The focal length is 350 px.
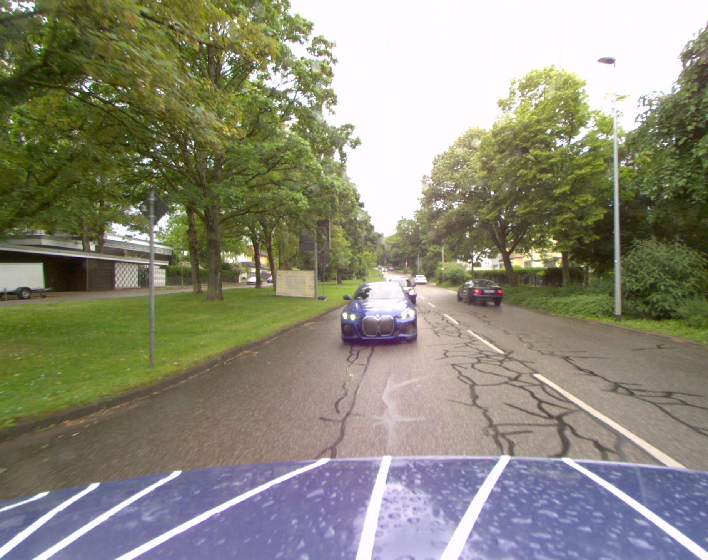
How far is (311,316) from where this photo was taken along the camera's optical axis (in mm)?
14905

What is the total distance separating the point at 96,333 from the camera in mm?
10211

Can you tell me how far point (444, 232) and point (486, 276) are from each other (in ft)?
59.8

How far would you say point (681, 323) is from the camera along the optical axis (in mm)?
9997

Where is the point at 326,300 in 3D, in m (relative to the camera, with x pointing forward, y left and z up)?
(22.22, 1.57, -1.27)

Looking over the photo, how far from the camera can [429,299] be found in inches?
902

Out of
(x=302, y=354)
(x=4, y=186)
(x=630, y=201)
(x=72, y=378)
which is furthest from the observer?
(x=630, y=201)

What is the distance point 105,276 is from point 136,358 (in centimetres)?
3268

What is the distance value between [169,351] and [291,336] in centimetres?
340

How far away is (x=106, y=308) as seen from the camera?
608 inches

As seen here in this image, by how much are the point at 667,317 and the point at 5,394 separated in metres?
15.4

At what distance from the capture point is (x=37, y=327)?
10899 mm

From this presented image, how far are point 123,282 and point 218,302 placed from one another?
25634 mm

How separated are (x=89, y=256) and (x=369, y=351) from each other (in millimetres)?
34113

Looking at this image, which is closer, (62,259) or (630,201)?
(630,201)

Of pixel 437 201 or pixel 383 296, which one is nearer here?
pixel 383 296

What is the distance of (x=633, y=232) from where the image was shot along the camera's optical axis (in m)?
16.0

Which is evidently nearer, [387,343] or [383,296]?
[387,343]

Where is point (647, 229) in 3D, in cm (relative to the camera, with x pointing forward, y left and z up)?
(1500, -1372, 234)

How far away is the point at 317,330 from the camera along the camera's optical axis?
12015mm

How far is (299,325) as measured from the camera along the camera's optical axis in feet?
41.4

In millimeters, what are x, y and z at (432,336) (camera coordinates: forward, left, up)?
(9633, -2251, -1564)

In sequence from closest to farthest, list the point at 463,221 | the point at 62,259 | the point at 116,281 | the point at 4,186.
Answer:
1. the point at 4,186
2. the point at 463,221
3. the point at 62,259
4. the point at 116,281
